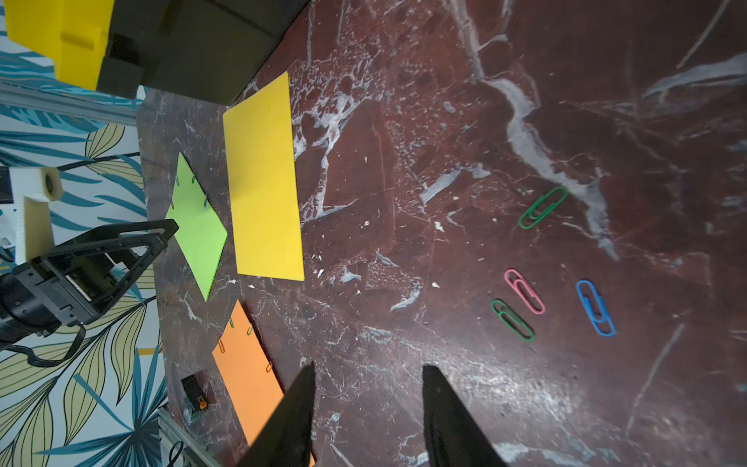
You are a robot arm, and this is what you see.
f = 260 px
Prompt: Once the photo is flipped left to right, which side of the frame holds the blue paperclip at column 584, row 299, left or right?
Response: left

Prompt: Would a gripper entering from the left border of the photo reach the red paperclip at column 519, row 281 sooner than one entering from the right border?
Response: no

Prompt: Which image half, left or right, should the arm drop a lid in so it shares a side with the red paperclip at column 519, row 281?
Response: right

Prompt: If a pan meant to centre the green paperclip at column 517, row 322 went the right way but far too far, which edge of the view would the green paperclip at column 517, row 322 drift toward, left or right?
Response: left

